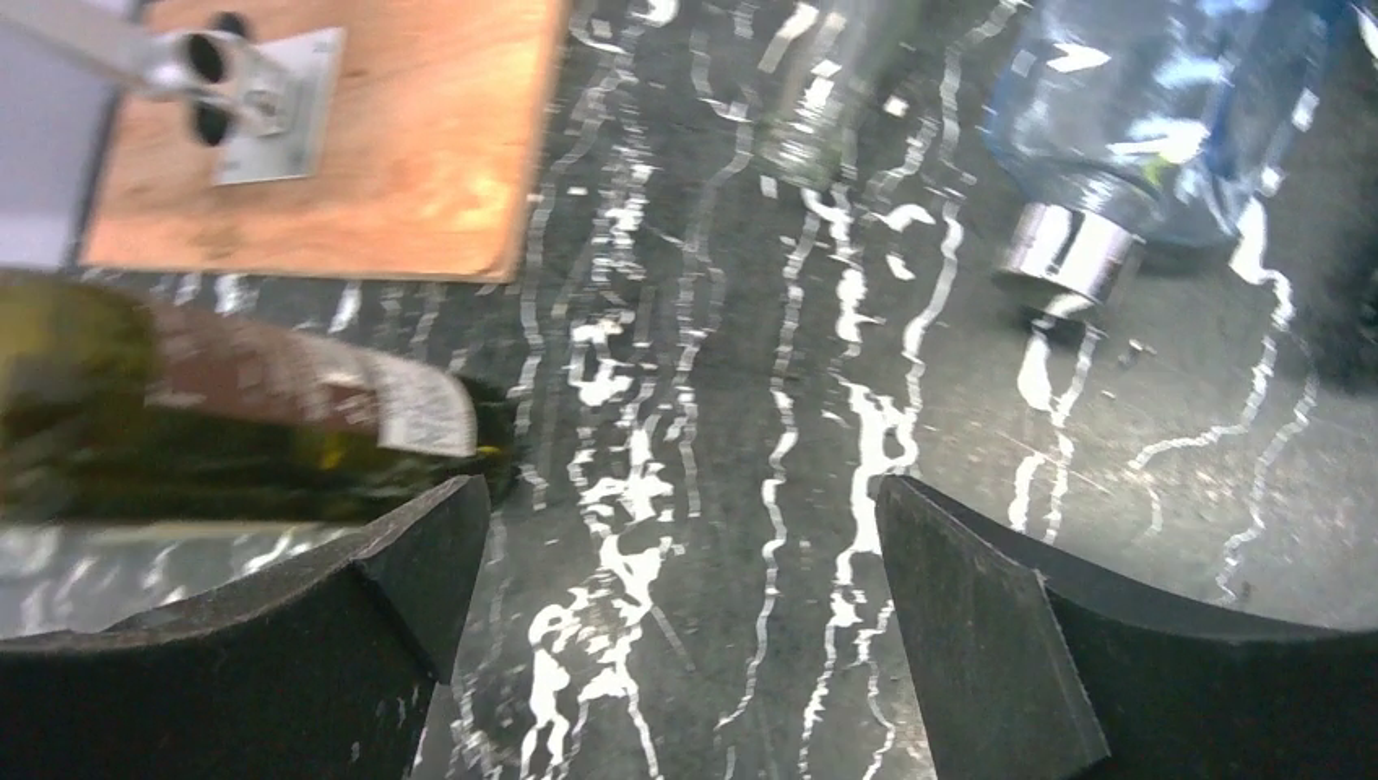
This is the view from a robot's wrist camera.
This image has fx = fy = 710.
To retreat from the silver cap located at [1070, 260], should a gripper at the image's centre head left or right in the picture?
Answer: left
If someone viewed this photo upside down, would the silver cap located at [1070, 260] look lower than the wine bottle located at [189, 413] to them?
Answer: yes
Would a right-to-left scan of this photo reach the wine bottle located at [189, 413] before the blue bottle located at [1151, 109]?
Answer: no
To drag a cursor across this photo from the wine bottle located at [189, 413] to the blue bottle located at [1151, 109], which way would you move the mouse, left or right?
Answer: right
